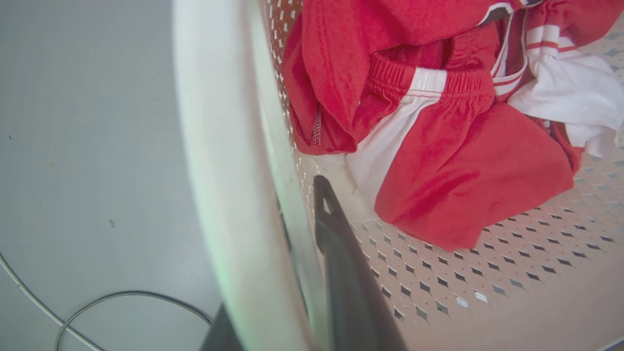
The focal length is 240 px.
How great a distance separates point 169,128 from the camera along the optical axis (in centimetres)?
41.9

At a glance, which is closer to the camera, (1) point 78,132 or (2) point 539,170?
(2) point 539,170

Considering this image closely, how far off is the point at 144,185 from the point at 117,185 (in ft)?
0.161

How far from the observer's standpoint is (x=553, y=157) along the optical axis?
0.199 metres

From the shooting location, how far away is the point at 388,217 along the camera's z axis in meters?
0.208

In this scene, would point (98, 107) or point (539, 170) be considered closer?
point (539, 170)

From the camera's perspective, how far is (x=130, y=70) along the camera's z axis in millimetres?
404

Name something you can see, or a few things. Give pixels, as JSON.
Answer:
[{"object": "broad white handle", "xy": [215, 146]}]

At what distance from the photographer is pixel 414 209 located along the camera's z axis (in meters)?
0.209

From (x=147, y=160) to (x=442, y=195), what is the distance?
457 millimetres

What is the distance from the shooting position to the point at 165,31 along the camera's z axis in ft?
1.324

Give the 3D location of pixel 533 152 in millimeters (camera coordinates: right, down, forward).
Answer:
(191, -12, 198)

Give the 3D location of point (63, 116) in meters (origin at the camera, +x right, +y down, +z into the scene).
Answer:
(-0.434, -0.088, 0.399)

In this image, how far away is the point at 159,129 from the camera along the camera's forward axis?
41.7cm

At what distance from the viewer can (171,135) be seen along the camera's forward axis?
0.420m

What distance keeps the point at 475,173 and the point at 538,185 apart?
71 millimetres

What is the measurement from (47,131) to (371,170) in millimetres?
555
